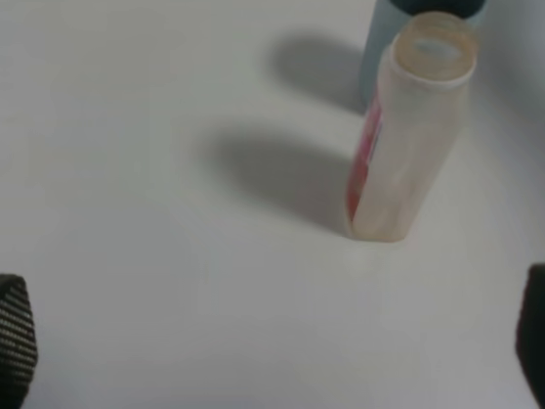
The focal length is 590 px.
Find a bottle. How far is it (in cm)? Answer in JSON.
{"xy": [418, 108], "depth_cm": 30.8}
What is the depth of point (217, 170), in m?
0.420
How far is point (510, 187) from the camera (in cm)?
42.1
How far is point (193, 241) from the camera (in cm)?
38.4
